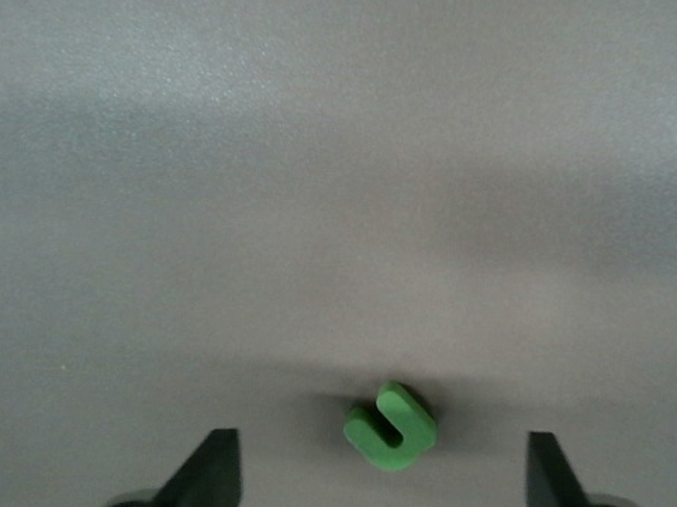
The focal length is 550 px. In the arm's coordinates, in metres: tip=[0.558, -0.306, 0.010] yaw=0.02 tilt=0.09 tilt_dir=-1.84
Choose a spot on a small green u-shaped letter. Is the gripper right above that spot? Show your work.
Small green u-shaped letter: pixel (389, 448)
Spot straight below the gripper: (385, 449)
Gap right in the picture ≈ 0.001 m
Gap up in the picture ≈ 0.000 m
Picture right, in the arm's axes = (cos(yaw), sin(yaw)) = (cos(0.02), sin(0.02)) = (1.000, 0.020)
Picture up, in the arm's axes = (-sin(yaw), cos(yaw)) = (-0.020, 1.000)
Move = gap right * picture right + gap up * picture up = 0.001 * (1.000, 0.020) + 0.000 * (-0.020, 1.000) = (0.001, 0.000) m
Goal = tip + move = (0.558, -0.306) + (0.001, 0.000) = (0.559, -0.306) m
Distance to move = sqrt(0.001^2 + 0.000^2) = 0.001 m
Lined up (within 0.02 m)? 0.001 < 0.02, so yes
